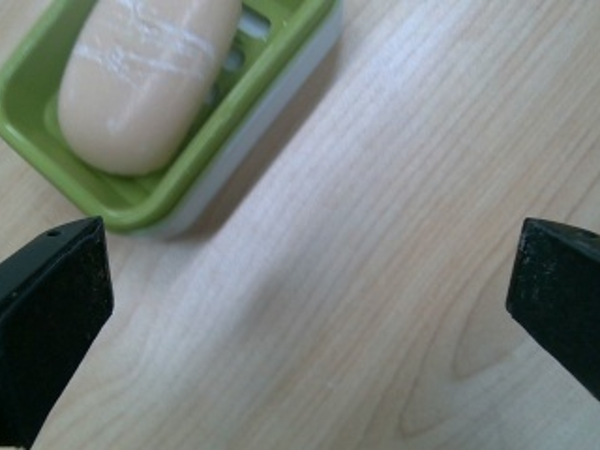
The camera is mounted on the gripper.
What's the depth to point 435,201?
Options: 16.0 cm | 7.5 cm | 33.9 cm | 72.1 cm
16.0 cm
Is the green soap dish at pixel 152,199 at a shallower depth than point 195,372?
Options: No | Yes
Yes
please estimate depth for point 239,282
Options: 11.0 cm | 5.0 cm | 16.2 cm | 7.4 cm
16.2 cm
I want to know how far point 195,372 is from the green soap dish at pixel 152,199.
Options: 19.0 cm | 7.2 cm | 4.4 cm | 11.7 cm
7.2 cm
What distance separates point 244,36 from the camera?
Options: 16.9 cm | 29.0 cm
16.9 cm
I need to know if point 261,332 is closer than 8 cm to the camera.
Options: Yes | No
No
